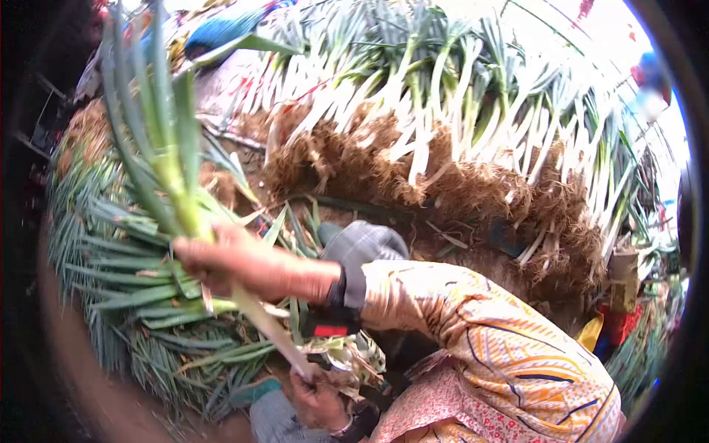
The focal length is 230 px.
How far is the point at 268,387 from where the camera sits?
0.582 meters

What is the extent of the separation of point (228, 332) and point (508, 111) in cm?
124.0

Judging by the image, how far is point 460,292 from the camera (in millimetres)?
225

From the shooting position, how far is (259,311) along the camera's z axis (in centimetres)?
22.9

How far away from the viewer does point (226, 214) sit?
25.38 inches

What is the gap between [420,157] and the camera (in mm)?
601

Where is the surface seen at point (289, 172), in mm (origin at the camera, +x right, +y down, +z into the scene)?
(-211, -152, 771)

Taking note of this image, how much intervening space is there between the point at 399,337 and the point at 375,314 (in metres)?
0.122

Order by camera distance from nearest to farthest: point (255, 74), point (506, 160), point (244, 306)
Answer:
point (244, 306), point (506, 160), point (255, 74)

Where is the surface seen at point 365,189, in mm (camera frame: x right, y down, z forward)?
(53, -90, 756)

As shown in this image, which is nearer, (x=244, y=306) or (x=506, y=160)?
(x=244, y=306)

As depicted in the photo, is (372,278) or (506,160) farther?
(506,160)

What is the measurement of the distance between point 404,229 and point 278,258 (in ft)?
2.045

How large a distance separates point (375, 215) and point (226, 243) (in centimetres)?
62.8

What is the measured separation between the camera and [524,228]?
2.247ft

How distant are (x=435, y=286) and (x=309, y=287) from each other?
138mm

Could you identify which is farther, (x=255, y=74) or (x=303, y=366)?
(x=255, y=74)

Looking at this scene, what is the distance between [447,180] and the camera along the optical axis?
2.087 ft

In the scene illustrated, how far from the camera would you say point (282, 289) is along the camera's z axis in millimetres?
201

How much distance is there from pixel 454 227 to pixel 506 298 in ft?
1.822

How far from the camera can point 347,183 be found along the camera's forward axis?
76.6 cm

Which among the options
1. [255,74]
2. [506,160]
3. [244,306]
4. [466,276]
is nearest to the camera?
[244,306]

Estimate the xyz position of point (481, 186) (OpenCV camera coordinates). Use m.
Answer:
(0.391, -0.088, 0.592)
